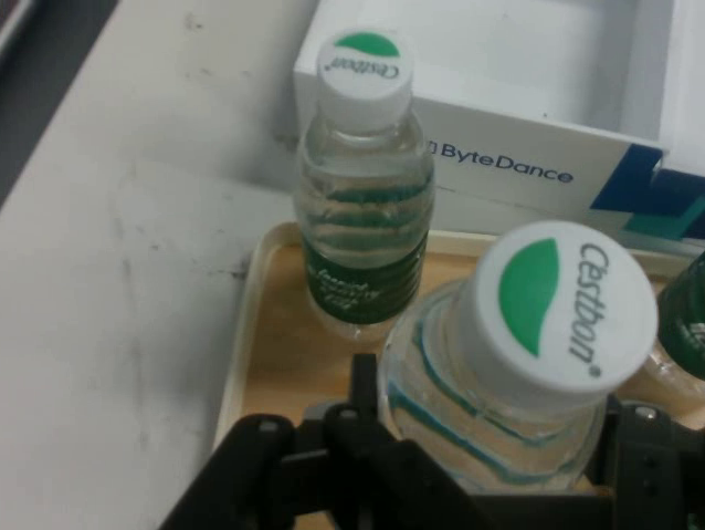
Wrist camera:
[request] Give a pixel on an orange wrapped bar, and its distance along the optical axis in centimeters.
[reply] Not in this picture
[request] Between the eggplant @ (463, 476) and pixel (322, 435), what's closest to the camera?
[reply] No eggplant visible
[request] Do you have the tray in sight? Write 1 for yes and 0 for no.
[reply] 1
